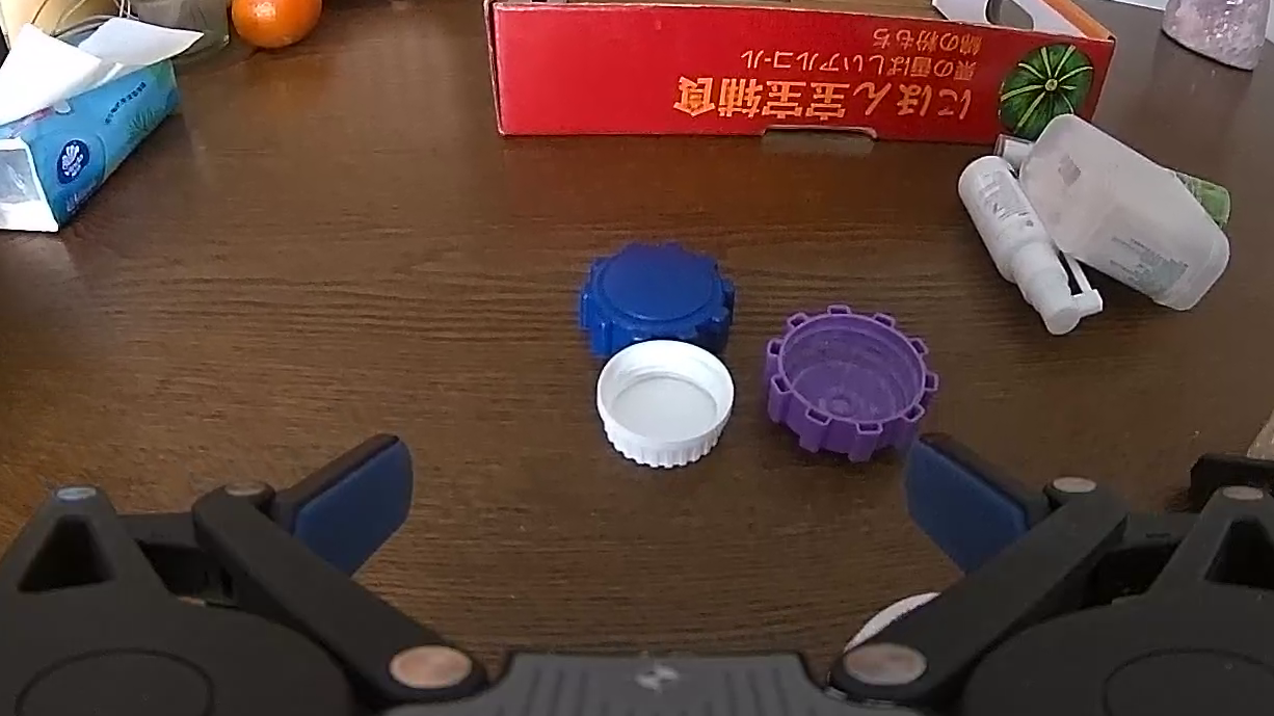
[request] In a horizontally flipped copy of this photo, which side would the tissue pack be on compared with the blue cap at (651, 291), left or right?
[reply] right
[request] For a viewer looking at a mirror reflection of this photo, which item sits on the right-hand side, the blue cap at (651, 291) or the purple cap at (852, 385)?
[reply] the blue cap
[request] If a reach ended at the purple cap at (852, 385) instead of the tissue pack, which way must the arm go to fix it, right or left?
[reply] left
